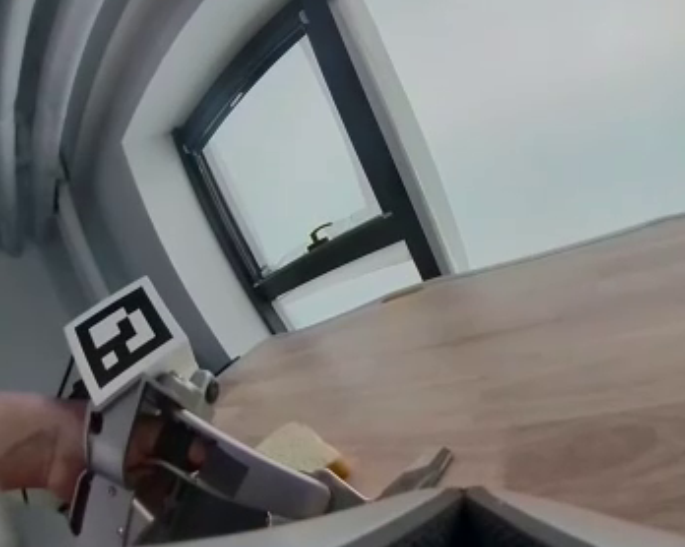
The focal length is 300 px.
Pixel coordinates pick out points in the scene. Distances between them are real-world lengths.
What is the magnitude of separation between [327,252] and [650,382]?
3.773 ft

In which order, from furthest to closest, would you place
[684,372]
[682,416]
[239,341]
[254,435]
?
1. [239,341]
2. [254,435]
3. [684,372]
4. [682,416]

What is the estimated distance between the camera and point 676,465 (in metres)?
0.064

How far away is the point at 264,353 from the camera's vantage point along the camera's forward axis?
90.0 cm

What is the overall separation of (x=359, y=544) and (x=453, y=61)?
3.507 feet

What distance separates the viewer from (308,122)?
113.8cm

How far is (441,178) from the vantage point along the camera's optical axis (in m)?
0.933

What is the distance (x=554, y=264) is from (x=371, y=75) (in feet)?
2.748

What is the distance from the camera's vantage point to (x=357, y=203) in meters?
1.143

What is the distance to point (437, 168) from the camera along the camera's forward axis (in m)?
0.930

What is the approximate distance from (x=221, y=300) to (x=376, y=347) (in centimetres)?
111.6

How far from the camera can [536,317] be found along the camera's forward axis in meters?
0.284

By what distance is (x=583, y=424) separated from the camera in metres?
0.128

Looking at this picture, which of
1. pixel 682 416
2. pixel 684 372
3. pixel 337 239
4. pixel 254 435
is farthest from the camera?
pixel 337 239

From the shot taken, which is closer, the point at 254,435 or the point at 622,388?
the point at 622,388

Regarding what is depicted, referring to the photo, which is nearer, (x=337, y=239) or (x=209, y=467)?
(x=209, y=467)

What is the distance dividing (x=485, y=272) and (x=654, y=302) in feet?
1.178

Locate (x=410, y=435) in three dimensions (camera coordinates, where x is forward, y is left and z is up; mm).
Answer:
(221, -50, -135)

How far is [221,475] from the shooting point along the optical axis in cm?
14.1

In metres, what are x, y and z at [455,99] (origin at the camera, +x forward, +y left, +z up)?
(0.830, -0.299, 0.544)

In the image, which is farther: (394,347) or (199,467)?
(394,347)

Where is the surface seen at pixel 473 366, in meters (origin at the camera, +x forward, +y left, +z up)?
(0.263, -0.126, -0.091)

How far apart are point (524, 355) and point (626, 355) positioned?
96 millimetres
